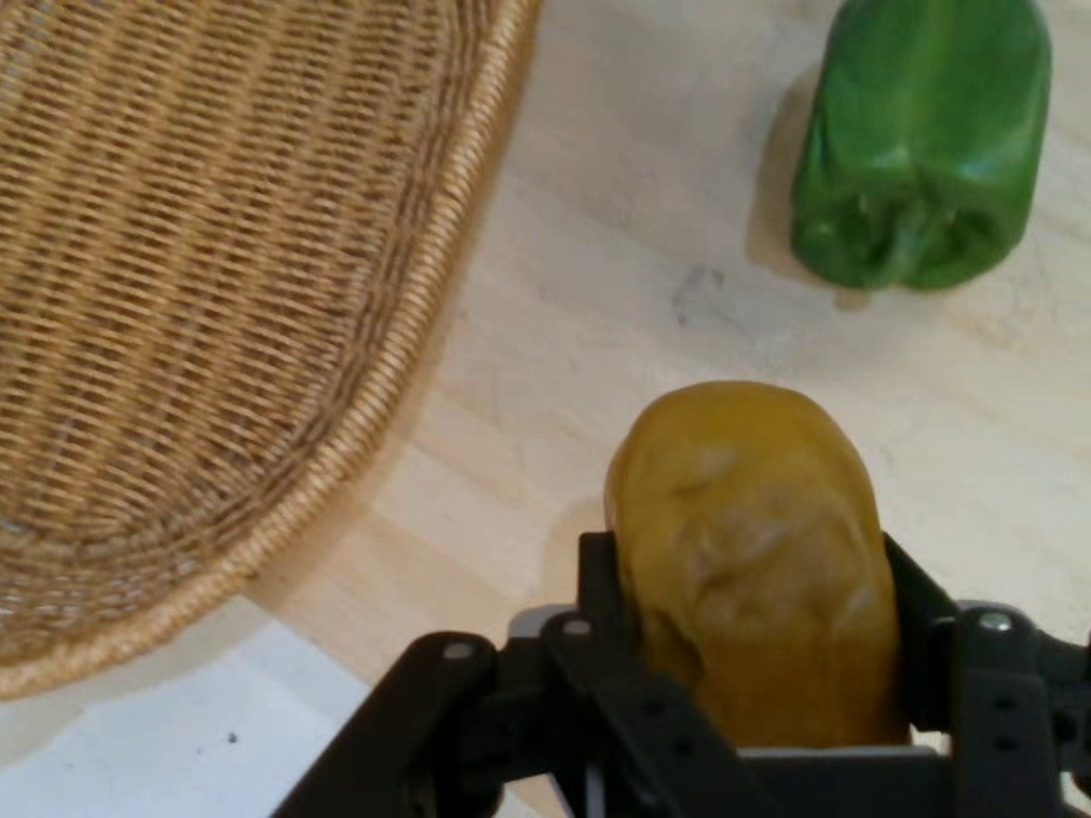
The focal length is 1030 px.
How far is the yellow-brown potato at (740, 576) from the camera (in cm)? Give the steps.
True size ≈ 4.0 cm
Edge pixels: (630, 601), (883, 546)
Size in pixels = √((883 - 630)² + (601 - 546)²) = 259 px
Distance from the camera = focal length × true size / size in pixels = 1030 × 4.0 / 259 = 15.9 cm
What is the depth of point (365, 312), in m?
0.336
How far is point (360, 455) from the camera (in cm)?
26.6
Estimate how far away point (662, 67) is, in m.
0.352
